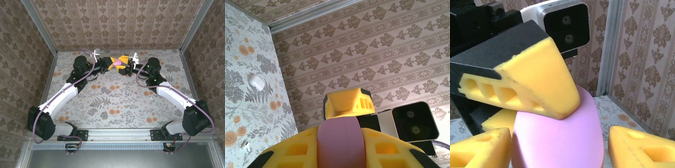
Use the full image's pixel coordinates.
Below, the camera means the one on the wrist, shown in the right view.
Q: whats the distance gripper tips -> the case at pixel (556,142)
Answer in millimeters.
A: 10
